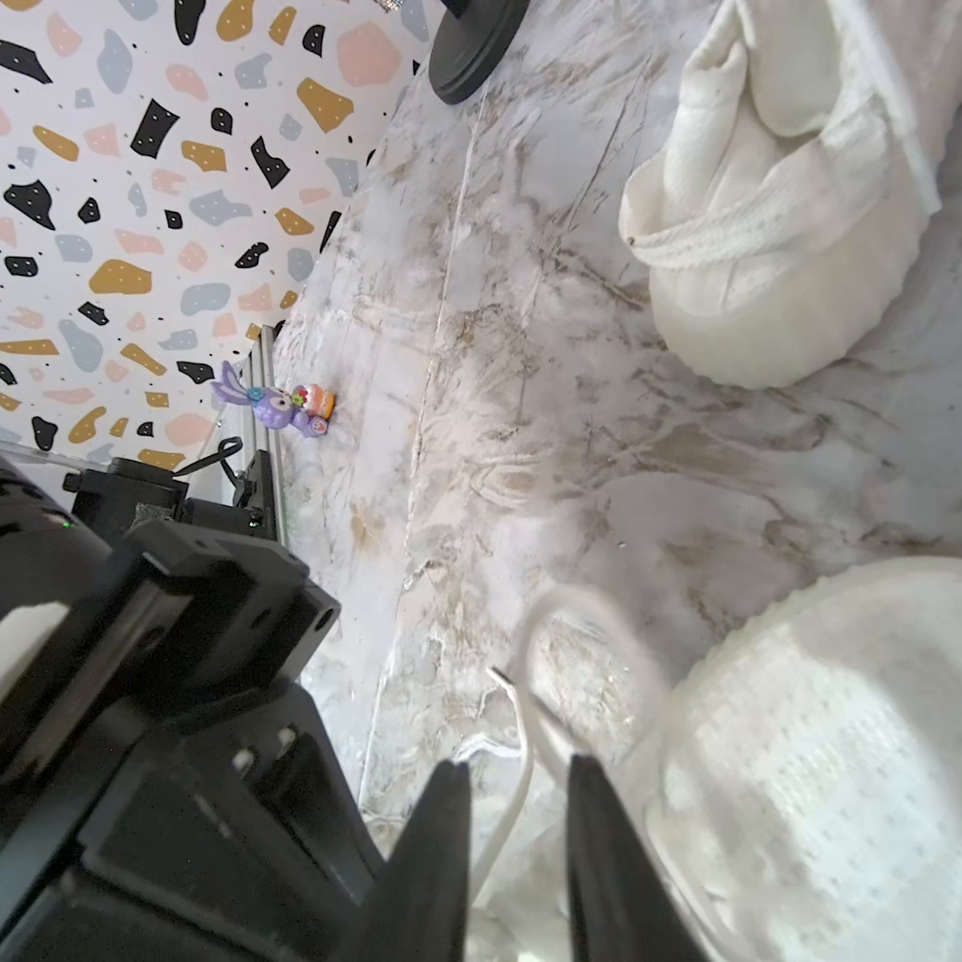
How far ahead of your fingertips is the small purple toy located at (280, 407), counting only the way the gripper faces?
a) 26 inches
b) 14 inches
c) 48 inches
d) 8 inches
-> b
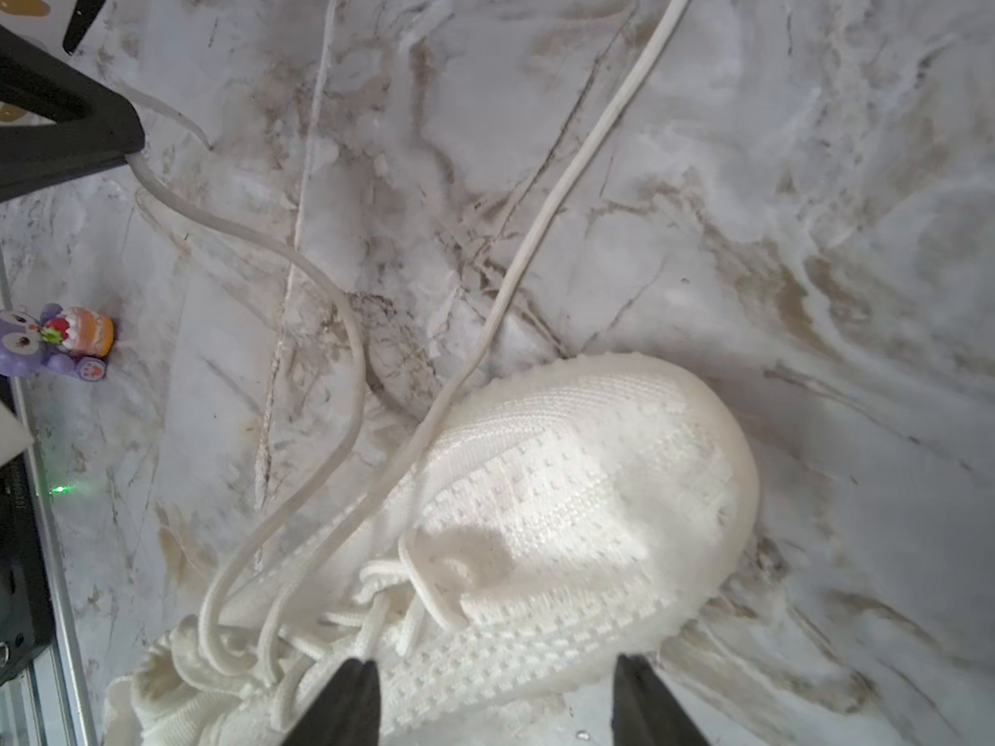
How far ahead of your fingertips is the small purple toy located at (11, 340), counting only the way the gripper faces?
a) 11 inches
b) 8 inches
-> b
